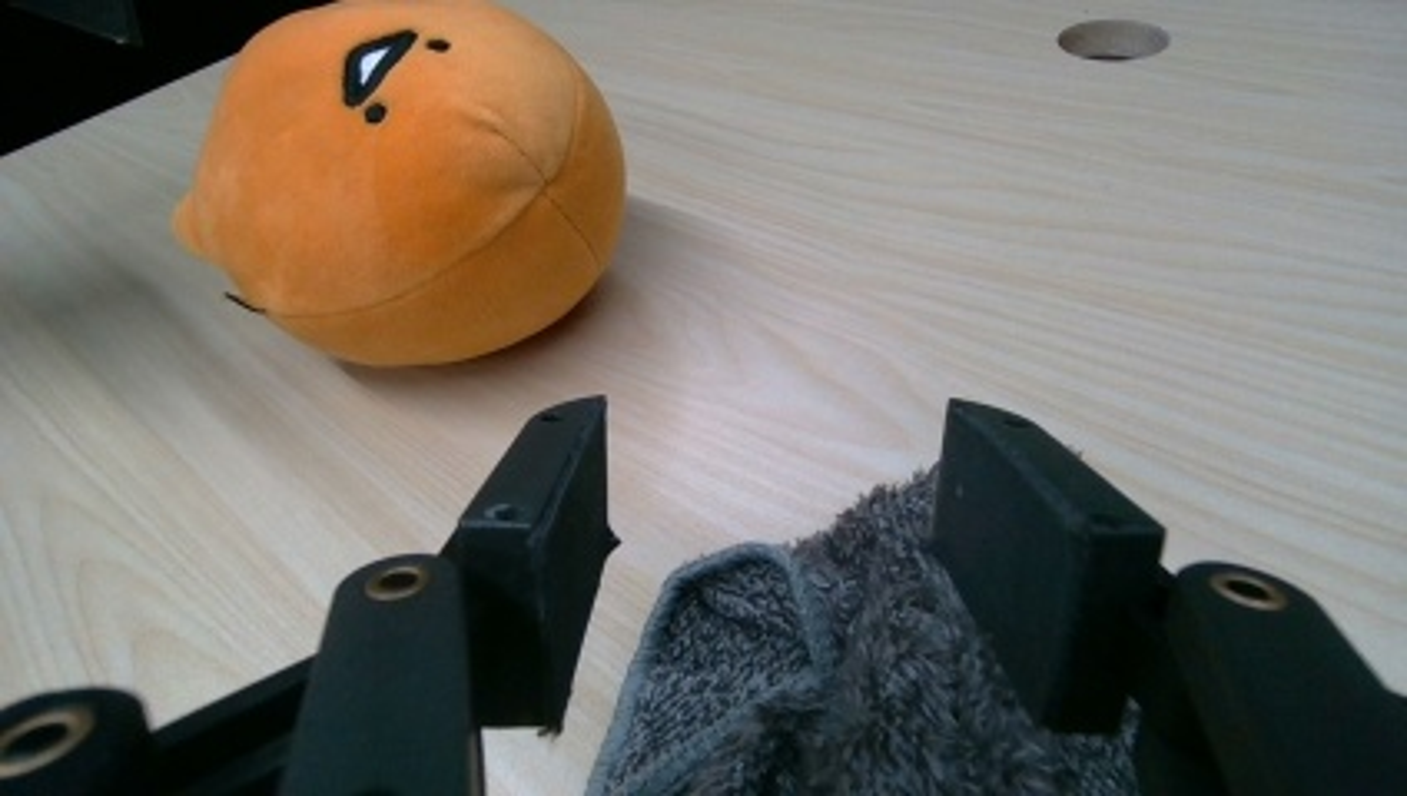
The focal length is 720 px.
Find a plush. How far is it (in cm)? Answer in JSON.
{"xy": [403, 207], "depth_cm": 19.2}
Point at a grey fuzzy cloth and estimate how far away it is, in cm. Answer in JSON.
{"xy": [741, 721], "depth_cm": 14.0}
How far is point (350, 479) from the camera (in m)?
0.23
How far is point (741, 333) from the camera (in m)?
0.25
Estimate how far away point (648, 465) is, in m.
0.21
